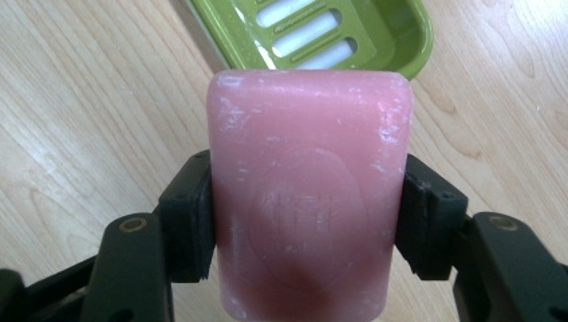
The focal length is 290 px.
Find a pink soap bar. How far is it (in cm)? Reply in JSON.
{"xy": [310, 126], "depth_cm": 6.9}
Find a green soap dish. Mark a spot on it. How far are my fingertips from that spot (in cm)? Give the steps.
Where the fingertips would meet: at (306, 183), depth: about 11.2 cm
Green soap dish: at (267, 34), depth: about 13.5 cm
Ahead = object depth - fingertip depth = 13.5 - 11.2 = 2.3 cm
Right of the fingertips: about -1.6 cm
Down from the fingertips: about -6.8 cm
Straight-line distance = sqrt(ahead^2 + right^2 + down^2) = sqrt(2.3^2 + (-1.6)^2 + (-6.8)^2) = 7.4 cm
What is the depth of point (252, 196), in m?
0.074
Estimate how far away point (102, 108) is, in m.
0.153
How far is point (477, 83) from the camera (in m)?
0.175
